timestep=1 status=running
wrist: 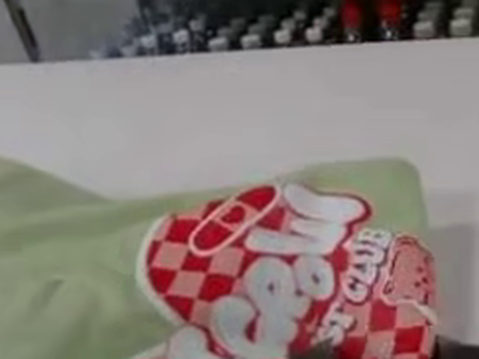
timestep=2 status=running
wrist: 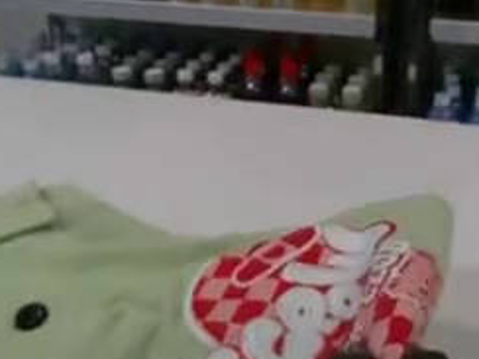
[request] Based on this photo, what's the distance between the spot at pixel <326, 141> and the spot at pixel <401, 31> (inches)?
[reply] It comes to 27.4in.
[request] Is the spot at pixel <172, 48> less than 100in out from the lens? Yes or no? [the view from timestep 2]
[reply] yes
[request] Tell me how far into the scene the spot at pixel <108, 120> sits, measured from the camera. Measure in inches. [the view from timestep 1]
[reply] The spot at pixel <108, 120> sits about 19.9in away.
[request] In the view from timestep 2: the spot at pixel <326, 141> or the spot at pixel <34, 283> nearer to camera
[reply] The spot at pixel <34, 283>, by the look of it.
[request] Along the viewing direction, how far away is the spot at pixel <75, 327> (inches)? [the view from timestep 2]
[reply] Looks like 13.0in.
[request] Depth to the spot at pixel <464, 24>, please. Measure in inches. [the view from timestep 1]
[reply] About 46.8in.
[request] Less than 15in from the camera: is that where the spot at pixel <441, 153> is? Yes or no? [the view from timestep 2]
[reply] no
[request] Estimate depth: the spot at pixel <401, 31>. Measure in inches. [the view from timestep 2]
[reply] The spot at pixel <401, 31> sits about 44.9in away.
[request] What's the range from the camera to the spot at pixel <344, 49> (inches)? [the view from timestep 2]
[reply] About 59.0in from the camera.
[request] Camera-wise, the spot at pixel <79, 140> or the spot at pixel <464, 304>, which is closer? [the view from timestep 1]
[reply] the spot at pixel <464, 304>
